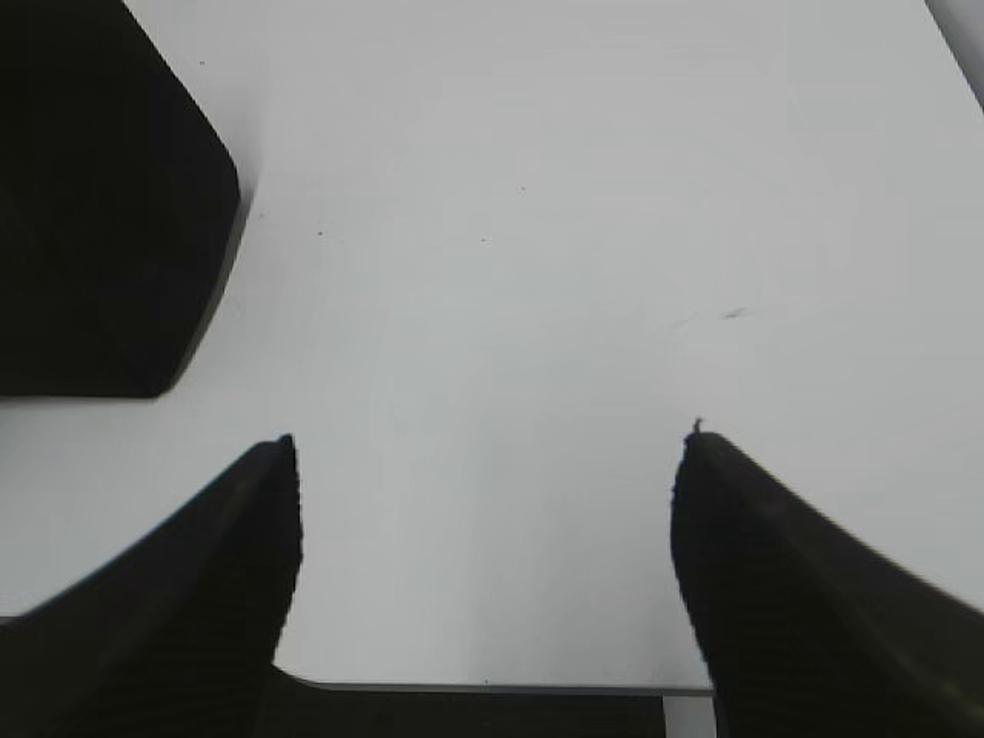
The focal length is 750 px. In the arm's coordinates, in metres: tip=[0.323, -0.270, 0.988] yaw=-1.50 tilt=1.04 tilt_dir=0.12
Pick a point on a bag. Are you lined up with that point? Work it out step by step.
Bag: pixel (94, 199)
Where the gripper would land, going straight down: (521, 720)
Offset right in the picture ~ -0.175 m
Offset up in the picture ~ 0.193 m
Picture right, in the arm's axes = (cos(yaw), sin(yaw)) = (cos(-1.50), sin(-1.50)) = (0.071, -0.997)
Picture up, in the arm's axes = (-sin(yaw), cos(yaw)) = (0.997, 0.071)
Move = offset right * picture right + offset up * picture up = -0.175 * (0.071, -0.997) + 0.193 * (0.997, 0.071) = (0.180, 0.188) m
Goal = tip + move = (0.323, -0.270) + (0.180, 0.188) = (0.503, -0.082) m
Distance to move = sqrt(0.180**2 + 0.188**2) = 0.260 m
Lined up (within 0.02 m)? 0.260 >= 0.02, so no
